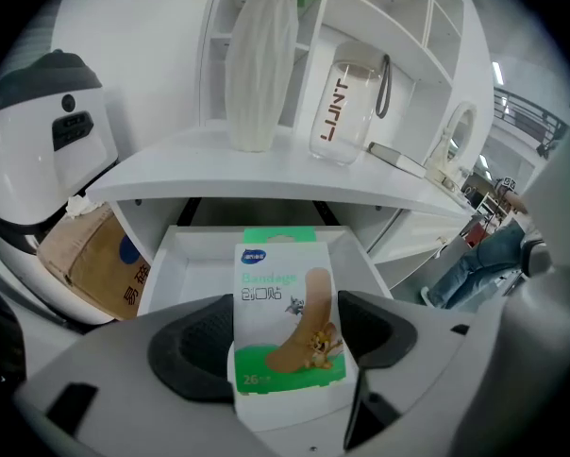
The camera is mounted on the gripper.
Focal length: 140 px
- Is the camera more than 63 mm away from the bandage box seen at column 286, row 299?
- Yes.
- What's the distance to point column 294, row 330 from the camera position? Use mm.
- 77 mm.
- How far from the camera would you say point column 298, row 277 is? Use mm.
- 95 mm.
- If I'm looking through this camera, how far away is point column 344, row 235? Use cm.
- 27.8 cm.
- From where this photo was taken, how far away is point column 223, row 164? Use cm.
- 11.8 cm.
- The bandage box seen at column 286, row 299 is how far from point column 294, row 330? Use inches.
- 0.8 in.
